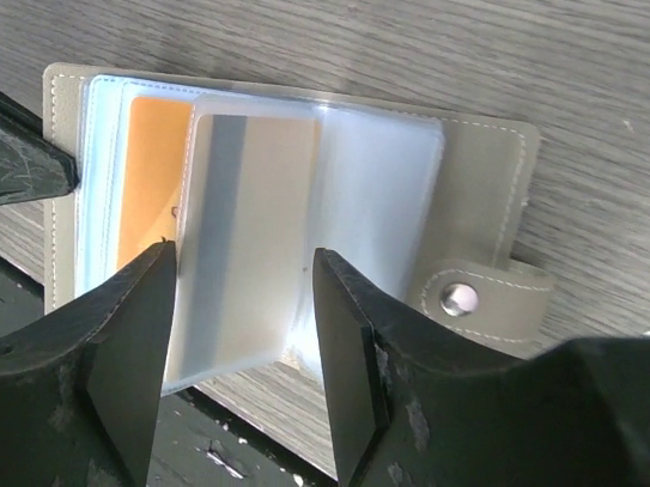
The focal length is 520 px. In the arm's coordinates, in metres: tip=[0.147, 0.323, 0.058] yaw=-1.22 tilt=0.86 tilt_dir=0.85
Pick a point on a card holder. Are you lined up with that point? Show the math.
Card holder: pixel (313, 170)
Where the gripper would land, going straight down: (266, 248)
Offset right in the image ≈ 0.009 m
Offset up in the image ≈ 0.024 m
Image right, in the arm's axes = (cos(yaw), sin(yaw)) = (cos(-1.22), sin(-1.22)) = (0.344, -0.939)
Image up, in the arm's axes = (-sin(yaw), cos(yaw)) = (0.939, 0.344)
Move = offset right × image right + offset up × image up = 0.009 × (0.344, -0.939) + 0.024 × (0.939, 0.344) = (0.026, 0.000) m
Target = tip + move = (0.147, 0.323) + (0.026, 0.000) = (0.173, 0.323) m
Distance to move = √(0.026² + 0.000²) = 0.026 m
Lined up (within 0.02 m)? 0.026 ≥ 0.02, so no
